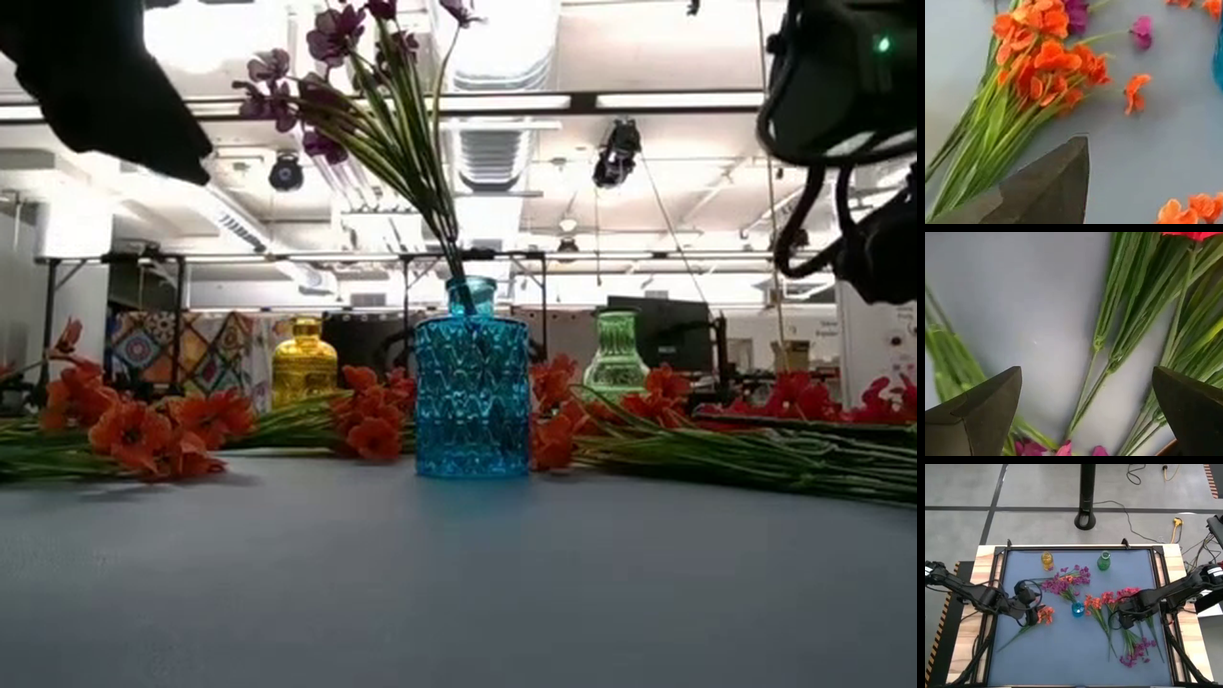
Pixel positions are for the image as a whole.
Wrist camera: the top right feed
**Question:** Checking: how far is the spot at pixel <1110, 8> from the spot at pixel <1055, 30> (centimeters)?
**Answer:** 9.0 cm

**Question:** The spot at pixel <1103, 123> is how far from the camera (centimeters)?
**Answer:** 31.7 cm

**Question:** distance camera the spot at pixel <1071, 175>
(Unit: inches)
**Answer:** 3.6 in

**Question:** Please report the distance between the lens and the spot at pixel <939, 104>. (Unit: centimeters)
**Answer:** 35.9 cm

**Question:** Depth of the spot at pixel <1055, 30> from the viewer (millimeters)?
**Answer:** 300 mm

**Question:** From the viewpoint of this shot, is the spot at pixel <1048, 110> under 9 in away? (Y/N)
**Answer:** N

